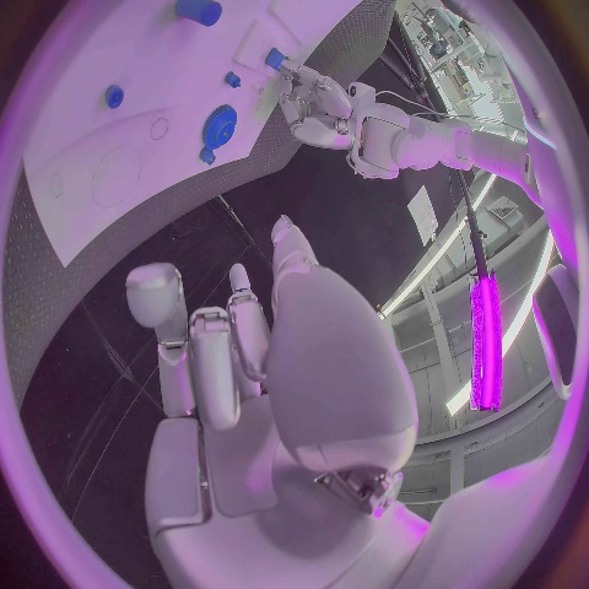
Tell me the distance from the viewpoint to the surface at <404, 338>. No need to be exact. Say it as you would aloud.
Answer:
Ninety-nine inches
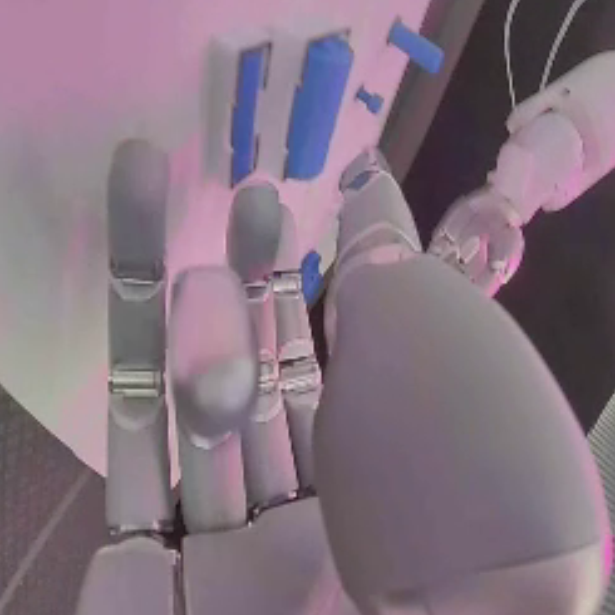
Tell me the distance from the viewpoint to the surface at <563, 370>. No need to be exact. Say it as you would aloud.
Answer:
Thirty-eight inches
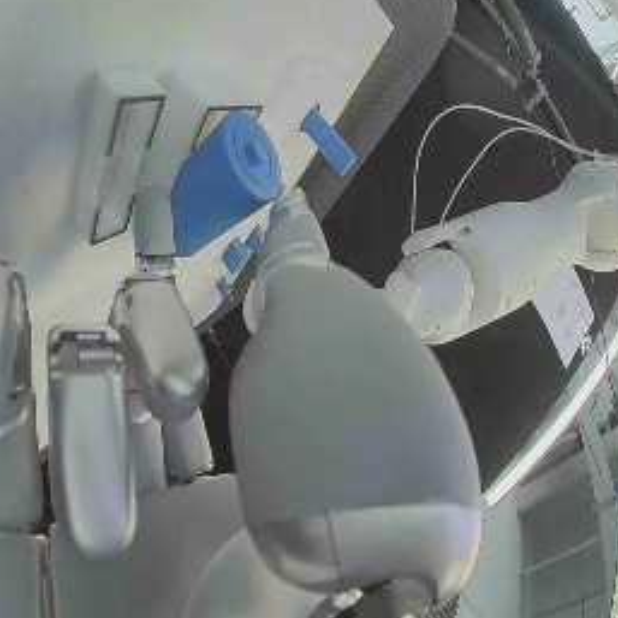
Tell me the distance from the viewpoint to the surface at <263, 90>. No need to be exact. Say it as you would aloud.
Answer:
Six inches
